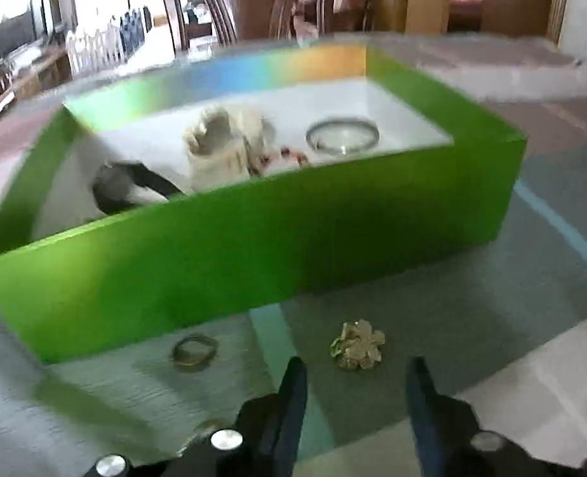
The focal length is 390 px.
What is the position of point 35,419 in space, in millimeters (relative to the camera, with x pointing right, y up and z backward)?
(-132, -83, -146)

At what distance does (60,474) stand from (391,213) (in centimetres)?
19.5

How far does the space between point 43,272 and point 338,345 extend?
0.133 meters

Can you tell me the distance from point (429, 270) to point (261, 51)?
0.524 meters

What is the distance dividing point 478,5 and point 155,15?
4182mm

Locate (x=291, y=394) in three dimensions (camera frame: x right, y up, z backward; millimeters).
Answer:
(-1, -41, -98)

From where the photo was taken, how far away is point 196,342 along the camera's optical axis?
0.179m

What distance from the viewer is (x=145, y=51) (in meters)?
4.143

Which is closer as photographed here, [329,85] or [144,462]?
[144,462]

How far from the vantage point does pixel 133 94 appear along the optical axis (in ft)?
0.951

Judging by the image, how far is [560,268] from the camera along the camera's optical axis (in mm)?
196

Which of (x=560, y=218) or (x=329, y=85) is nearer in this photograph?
(x=560, y=218)

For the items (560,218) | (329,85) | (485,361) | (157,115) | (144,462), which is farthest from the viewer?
(329,85)

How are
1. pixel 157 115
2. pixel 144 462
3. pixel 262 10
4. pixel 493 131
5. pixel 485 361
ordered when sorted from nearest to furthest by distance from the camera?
pixel 144 462
pixel 485 361
pixel 493 131
pixel 157 115
pixel 262 10

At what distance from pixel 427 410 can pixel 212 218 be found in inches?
4.02

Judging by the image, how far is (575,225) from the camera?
226mm

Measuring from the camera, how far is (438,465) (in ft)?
0.217

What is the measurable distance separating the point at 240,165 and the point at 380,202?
0.143 m

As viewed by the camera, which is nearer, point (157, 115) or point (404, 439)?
point (404, 439)

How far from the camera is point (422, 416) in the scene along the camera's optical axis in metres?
0.086

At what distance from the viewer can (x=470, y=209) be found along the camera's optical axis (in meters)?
0.190

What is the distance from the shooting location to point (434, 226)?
190mm

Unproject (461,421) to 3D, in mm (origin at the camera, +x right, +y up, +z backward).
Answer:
(38, -43, -77)
